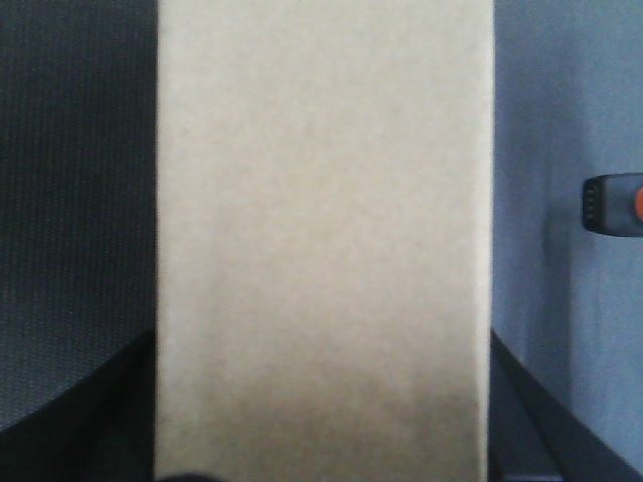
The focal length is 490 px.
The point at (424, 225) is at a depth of 2.9 in.
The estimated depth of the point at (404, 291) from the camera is 2.9 in.
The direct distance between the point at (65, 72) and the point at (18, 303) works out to 2.6 in.
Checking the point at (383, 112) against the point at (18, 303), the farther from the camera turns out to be the point at (18, 303).
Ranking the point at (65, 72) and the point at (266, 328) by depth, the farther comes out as the point at (65, 72).
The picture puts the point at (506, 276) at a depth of 11.7 in.
